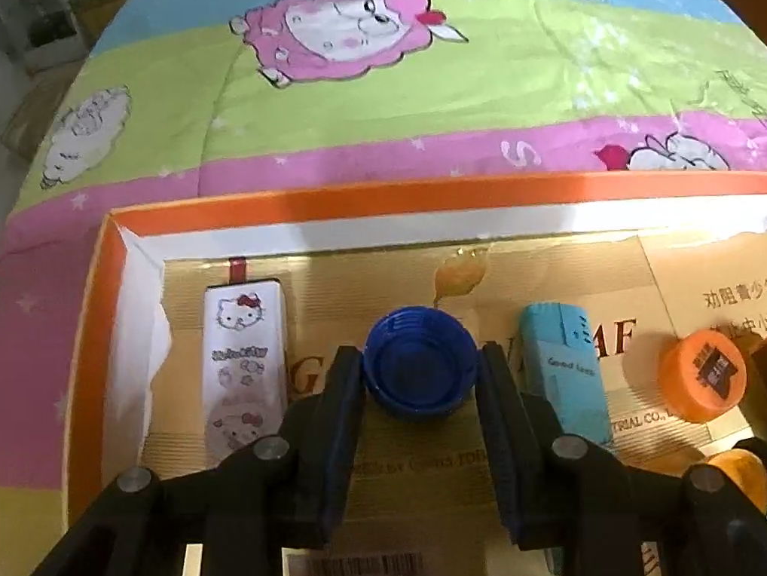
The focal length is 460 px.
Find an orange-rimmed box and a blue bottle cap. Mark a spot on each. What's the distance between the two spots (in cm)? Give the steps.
Orange-rimmed box: pixel (472, 195), depth ≈ 14.1 cm
Blue bottle cap: pixel (419, 360), depth ≈ 12.4 cm
Offset in the image plane ≈ 4.9 cm
Depth offset = 14.1 − 12.4 = 1.7 cm
Distance = √(offset in the image plane² + depth offset²) = √(4.9² + 1.7²) = 5.2 cm
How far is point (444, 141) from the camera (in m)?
0.192
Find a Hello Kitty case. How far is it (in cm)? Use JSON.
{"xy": [243, 365], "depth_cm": 11.9}
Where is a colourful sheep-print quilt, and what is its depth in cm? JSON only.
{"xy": [413, 89], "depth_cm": 21.1}
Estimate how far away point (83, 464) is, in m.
0.086
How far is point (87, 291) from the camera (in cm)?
10.7
